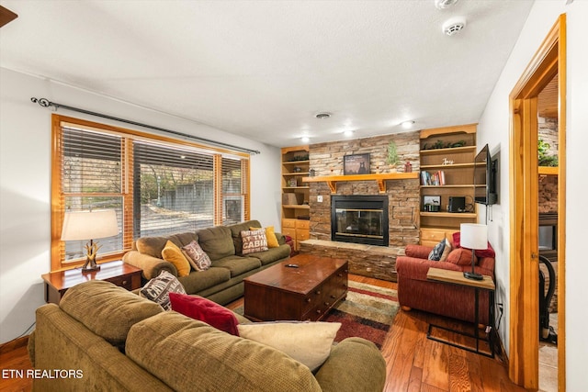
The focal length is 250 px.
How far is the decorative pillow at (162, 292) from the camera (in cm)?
160.5
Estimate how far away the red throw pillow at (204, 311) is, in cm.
122.2
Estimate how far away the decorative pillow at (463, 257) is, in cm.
258.2
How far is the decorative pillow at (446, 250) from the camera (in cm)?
285.9
